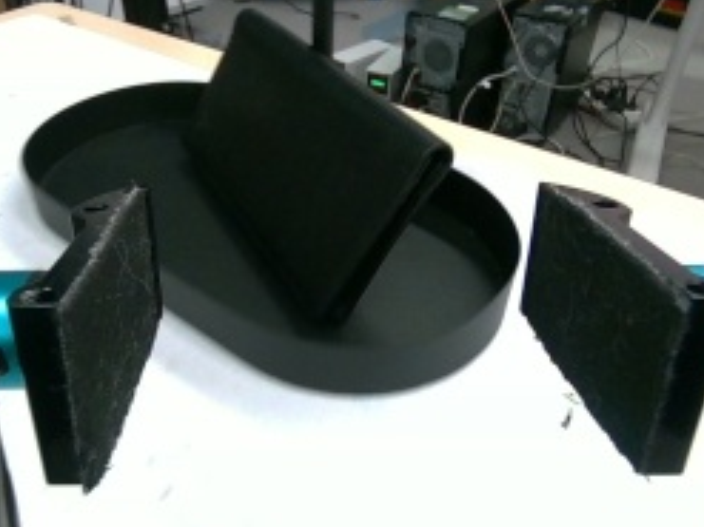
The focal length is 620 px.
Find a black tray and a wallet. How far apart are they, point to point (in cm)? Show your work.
Black tray: at (411, 300), depth ≈ 29.3 cm
Wallet: at (320, 169), depth ≈ 28.3 cm
Difference in the image plane ≈ 7.5 cm
Depth difference = 29.3 - 28.3 = 1.0 cm
Straight-line distance = √(difference in the image plane² + depth difference²) = √(7.5² + 1.0²) = 7.6 cm
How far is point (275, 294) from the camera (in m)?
0.30
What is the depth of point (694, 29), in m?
1.44
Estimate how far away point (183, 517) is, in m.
0.21
